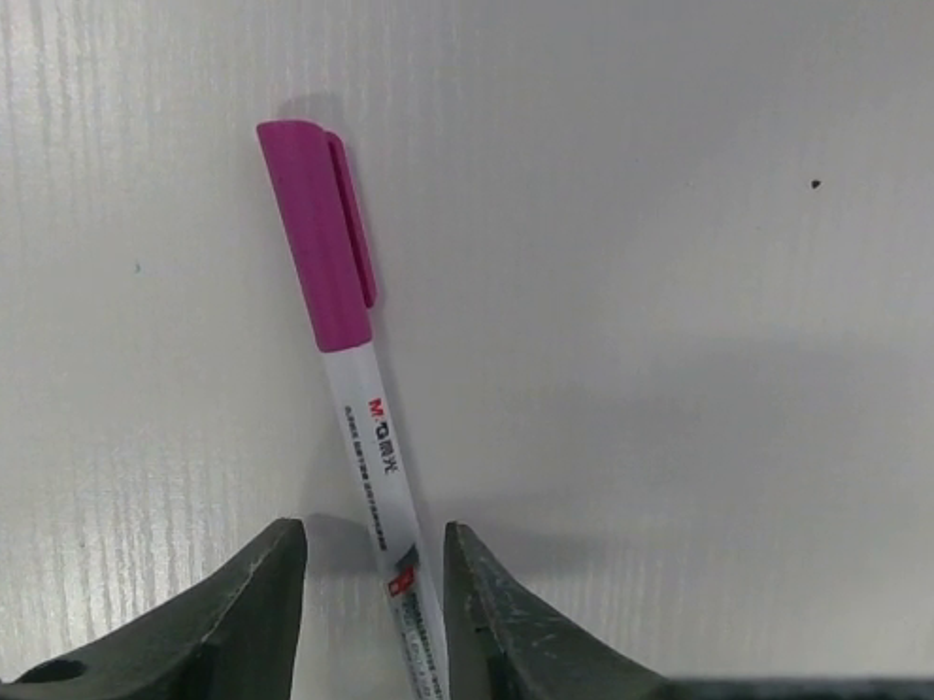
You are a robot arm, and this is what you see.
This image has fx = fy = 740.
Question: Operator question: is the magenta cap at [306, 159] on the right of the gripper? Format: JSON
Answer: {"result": false}

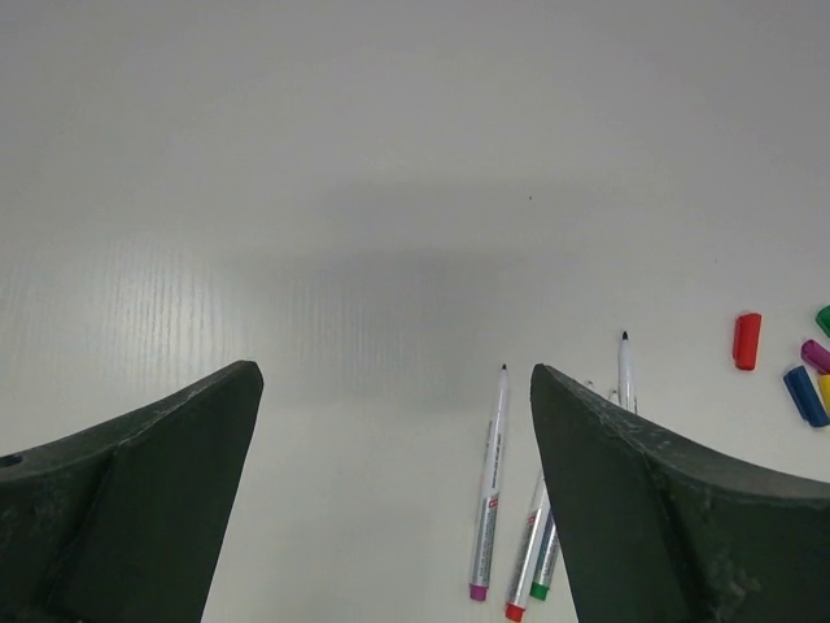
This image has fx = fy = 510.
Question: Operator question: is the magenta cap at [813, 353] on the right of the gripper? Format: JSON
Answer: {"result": true}

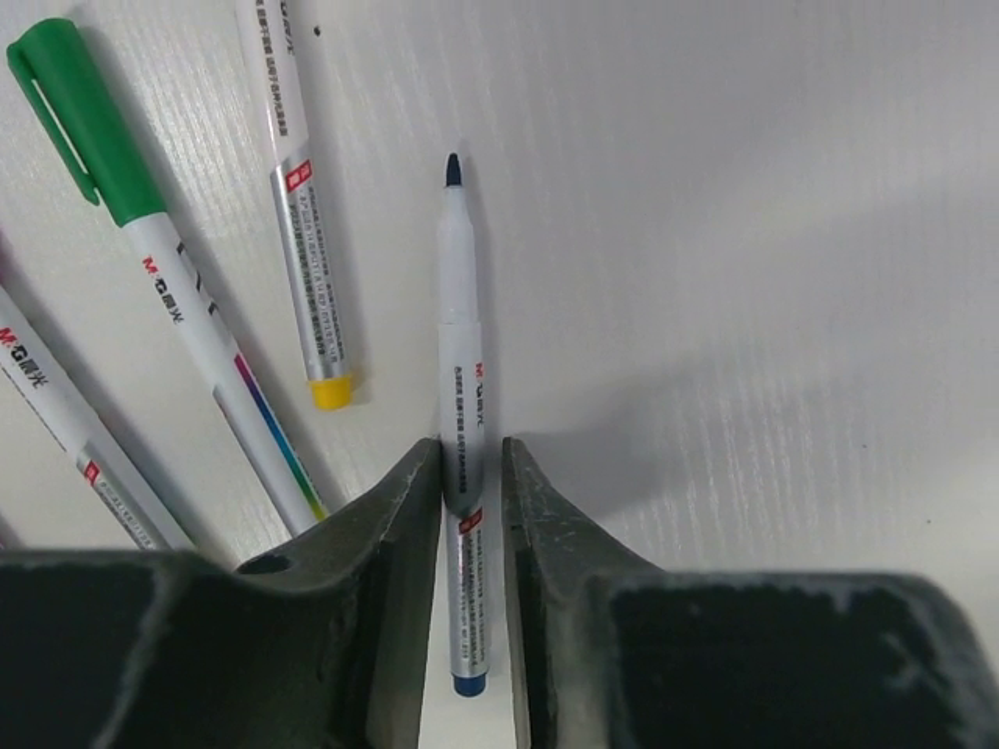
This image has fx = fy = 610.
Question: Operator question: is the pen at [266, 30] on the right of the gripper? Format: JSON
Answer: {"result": false}

